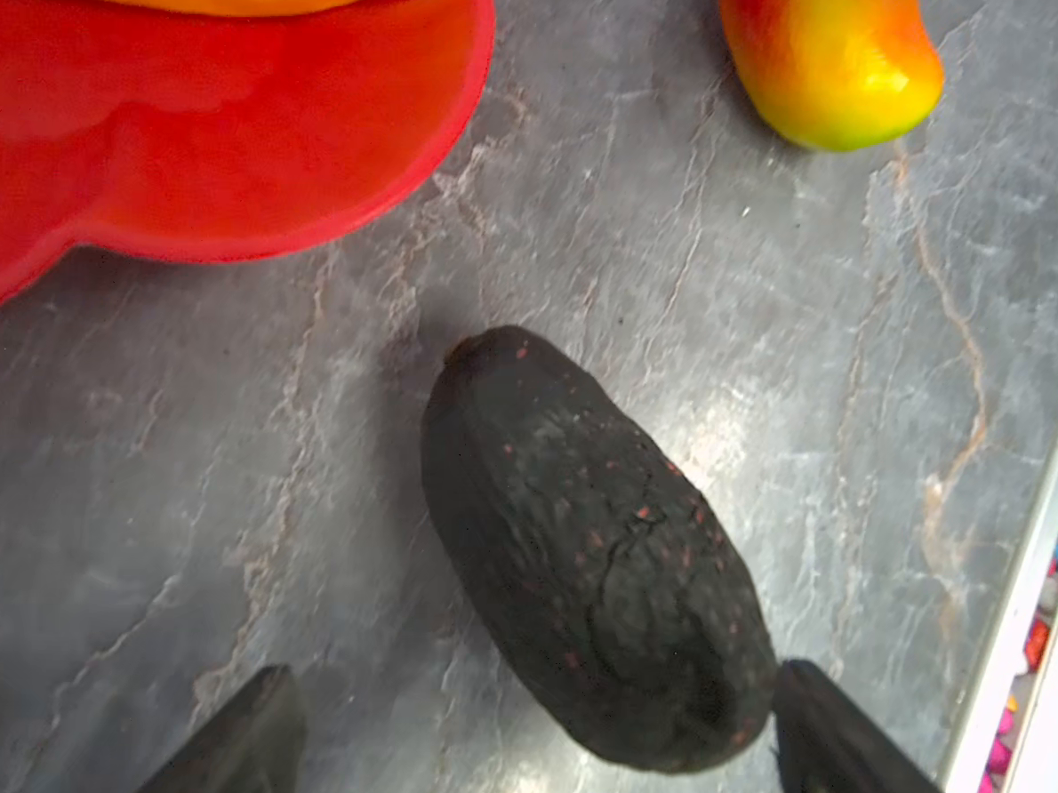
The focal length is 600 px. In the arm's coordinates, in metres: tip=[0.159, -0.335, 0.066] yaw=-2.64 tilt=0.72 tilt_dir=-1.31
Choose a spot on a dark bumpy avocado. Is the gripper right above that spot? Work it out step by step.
Dark bumpy avocado: at (601, 571)
Going straight down, the gripper lands at: (470, 639)
Error right in the image ~ 0.015 m
Error up in the image ~ 0.019 m
Image right, in the arm's axes = (cos(yaw), sin(yaw)) = (cos(-2.64), sin(-2.64)) = (-0.877, -0.481)
Image up, in the arm's axes = (-sin(yaw), cos(yaw)) = (0.481, -0.877)
Move = error right * image right + error up * image up = 0.015 * (-0.877, -0.481) + 0.019 * (0.481, -0.877) = (-0.004, -0.024) m
New position = tip + move = (0.159, -0.335) + (-0.004, -0.024) = (0.155, -0.359) m
Length of the move = sqrt((-0.004)**2 + (-0.024)**2) = 0.024 m
Lined up (within 0.02 m)? 0.024 >= 0.02, so no
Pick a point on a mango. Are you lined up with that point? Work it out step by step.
Mango: at (832, 52)
Going straight down, the gripper lands at: (470, 639)
Error right in the image ~ 0.086 m
Error up in the image ~ 0.135 m
Image right, in the arm's axes = (cos(yaw), sin(yaw)) = (cos(-2.64), sin(-2.64)) = (-0.877, -0.481)
Image up, in the arm's axes = (-sin(yaw), cos(yaw)) = (0.481, -0.877)
Move = error right * image right + error up * image up = 0.086 * (-0.877, -0.481) + 0.135 * (0.481, -0.877) = (-0.010, -0.160) m
New position = tip + move = (0.159, -0.335) + (-0.010, -0.160) = (0.149, -0.495) m
Length of the move = sqrt((-0.010)**2 + (-0.160)**2) = 0.160 m
Lined up (within 0.02 m)? 0.160 >= 0.02, so no
